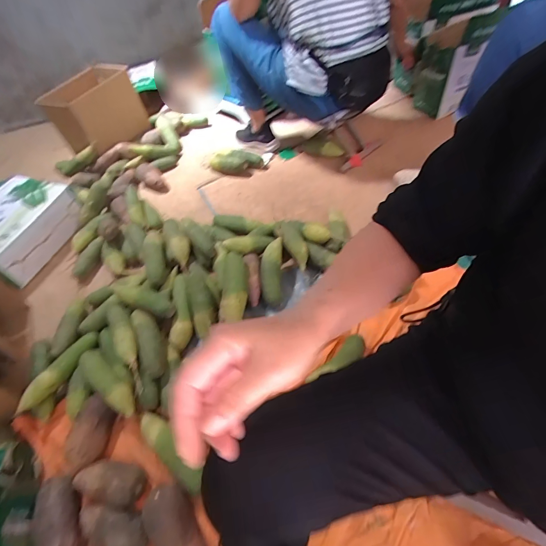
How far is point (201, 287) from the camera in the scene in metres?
0.90

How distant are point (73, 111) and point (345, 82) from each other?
110.3 centimetres

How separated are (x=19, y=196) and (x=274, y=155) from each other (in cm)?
95.6

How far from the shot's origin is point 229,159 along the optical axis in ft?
4.40

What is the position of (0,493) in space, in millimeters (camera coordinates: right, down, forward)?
(-502, 406, 604)

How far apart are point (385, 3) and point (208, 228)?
862 mm

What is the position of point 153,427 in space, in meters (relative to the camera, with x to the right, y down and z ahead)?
(-0.255, 0.329, 0.700)

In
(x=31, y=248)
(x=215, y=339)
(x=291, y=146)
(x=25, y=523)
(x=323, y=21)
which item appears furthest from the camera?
(x=291, y=146)

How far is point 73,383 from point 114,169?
89.1 cm

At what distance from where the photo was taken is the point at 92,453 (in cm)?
71.2

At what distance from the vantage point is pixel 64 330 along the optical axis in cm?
91.4

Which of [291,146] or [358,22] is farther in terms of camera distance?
[291,146]

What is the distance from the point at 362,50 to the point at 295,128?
520mm

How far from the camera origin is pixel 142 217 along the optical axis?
1.14m

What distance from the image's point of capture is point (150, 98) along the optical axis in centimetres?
171.5

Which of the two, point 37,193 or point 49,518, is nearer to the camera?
point 49,518

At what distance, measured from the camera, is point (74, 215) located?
1196 millimetres

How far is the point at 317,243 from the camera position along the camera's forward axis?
3.144 feet

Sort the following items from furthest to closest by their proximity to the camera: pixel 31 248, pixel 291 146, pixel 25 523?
pixel 291 146 > pixel 31 248 > pixel 25 523

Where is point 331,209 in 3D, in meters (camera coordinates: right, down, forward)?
(0.204, -0.219, 1.135)

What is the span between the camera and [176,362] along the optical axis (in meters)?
0.80

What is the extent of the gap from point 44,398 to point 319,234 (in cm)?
81.7

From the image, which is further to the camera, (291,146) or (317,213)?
(291,146)
